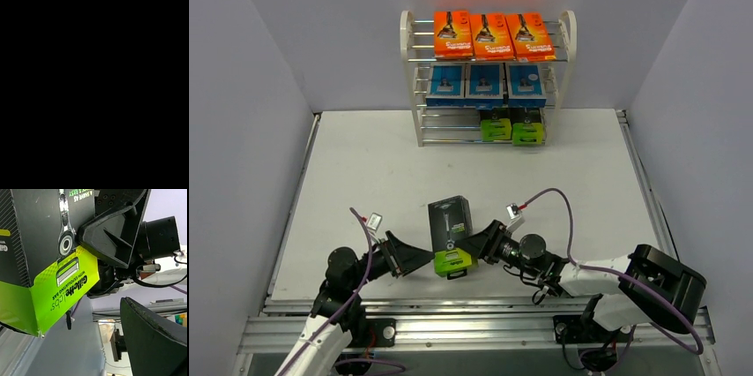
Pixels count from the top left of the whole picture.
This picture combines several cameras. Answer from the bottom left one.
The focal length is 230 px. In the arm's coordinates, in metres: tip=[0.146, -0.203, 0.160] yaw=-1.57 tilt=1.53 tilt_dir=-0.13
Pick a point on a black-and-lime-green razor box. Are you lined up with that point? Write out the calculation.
Black-and-lime-green razor box: pixel (23, 219)
Where the gripper would land if lowered vertically: (30, 303)
Gap right in the image: about -0.044 m
Gap up in the image: about 0.032 m
Image right, in the arm's axes = (cos(yaw), sin(yaw)) = (cos(-1.57), sin(-1.57)) = (0.001, -1.000)
Image up, in the arm's axes = (-sin(yaw), cos(yaw)) = (1.000, 0.001)
Move = gap right * image right + gap up * image up = -0.044 * (0.001, -1.000) + 0.032 * (1.000, 0.001) = (0.032, 0.044) m
Goal = tip + move = (0.146, -0.203) + (0.032, 0.044) = (0.178, -0.159) m
Length of the move = sqrt(0.032^2 + 0.044^2) = 0.054 m
Lined up (within 0.02 m)? 0.054 >= 0.02, so no
